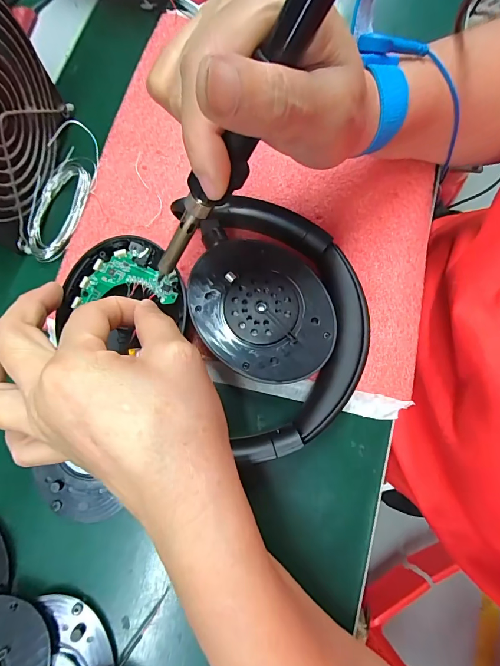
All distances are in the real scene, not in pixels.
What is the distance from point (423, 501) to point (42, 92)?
1.230 feet

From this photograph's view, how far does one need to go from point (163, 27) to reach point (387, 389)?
31.9 centimetres

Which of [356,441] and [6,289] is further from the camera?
[6,289]

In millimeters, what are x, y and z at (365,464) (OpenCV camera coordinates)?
(69, 79, 223)

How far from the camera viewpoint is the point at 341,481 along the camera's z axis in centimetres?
22.2

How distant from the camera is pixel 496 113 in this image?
0.742 feet

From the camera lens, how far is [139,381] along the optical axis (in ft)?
0.48

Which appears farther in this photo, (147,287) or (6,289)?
(6,289)

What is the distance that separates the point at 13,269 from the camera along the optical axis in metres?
0.25

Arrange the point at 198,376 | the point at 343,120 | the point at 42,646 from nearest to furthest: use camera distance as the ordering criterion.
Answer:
the point at 343,120
the point at 198,376
the point at 42,646

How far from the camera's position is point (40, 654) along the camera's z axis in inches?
7.38

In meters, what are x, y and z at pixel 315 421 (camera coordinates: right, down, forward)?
(0.035, 0.047, 0.198)

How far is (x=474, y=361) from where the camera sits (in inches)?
8.04

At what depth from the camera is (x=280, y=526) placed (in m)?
0.22

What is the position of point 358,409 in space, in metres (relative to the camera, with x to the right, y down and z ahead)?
(0.068, 0.048, 0.231)

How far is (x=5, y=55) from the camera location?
0.21m

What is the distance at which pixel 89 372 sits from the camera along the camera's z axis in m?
0.14

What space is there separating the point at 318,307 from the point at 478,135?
151mm

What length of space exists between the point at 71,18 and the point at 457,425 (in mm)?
428

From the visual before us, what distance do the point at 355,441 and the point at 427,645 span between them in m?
0.98

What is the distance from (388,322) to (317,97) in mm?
149

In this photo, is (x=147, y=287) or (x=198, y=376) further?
(x=147, y=287)

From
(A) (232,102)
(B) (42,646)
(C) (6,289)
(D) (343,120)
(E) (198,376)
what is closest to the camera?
(A) (232,102)
